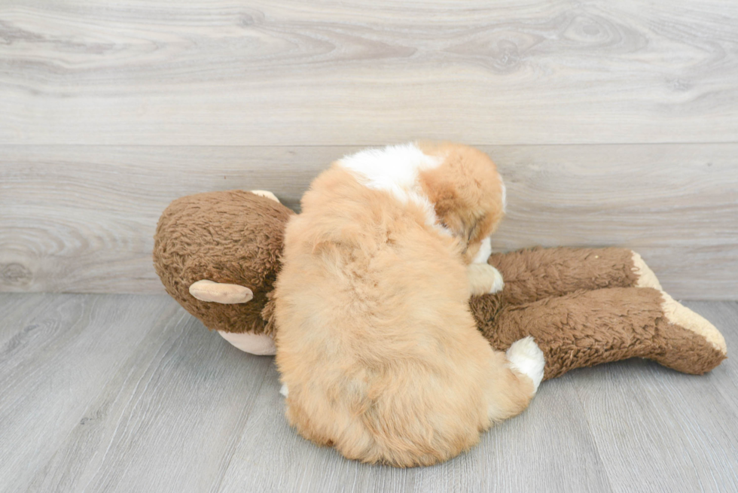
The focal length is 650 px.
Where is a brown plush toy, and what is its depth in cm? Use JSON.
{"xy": [529, 303], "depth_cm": 57.3}
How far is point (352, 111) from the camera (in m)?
0.581
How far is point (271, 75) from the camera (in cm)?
57.5
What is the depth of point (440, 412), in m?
0.448
